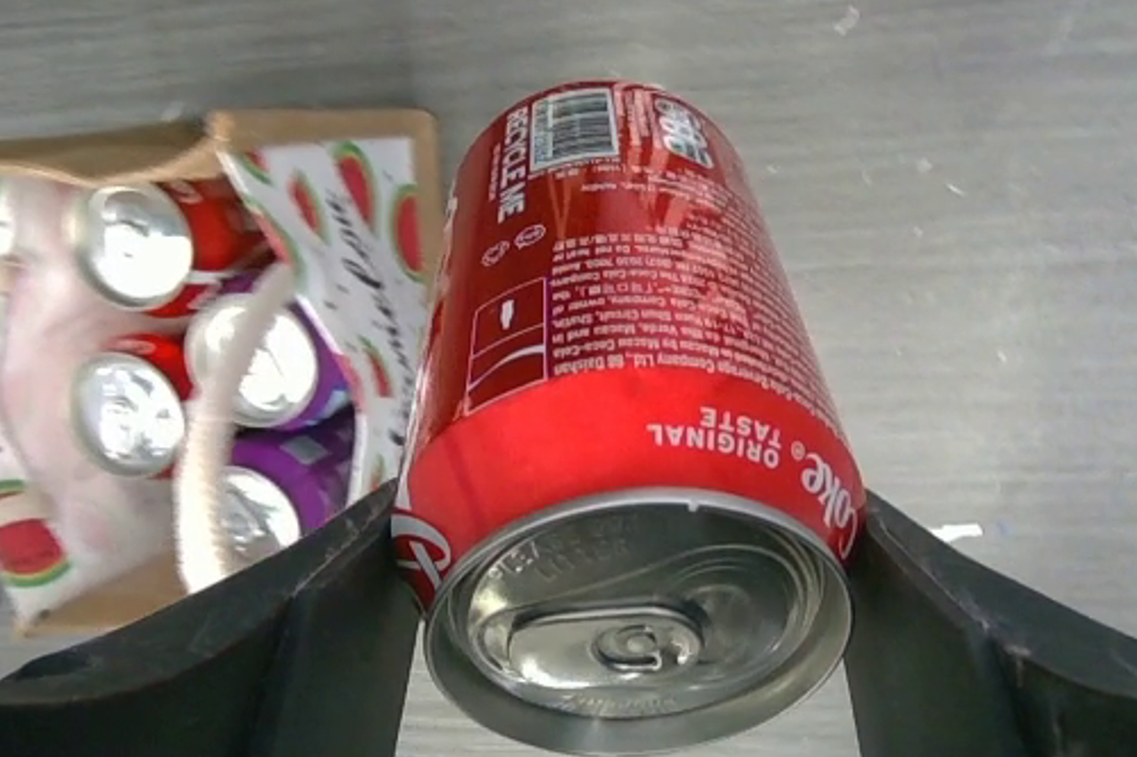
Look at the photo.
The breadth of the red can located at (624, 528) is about 0.058 m.
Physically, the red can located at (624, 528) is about 0.114 m in length.
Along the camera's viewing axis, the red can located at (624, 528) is 0.103 m out.
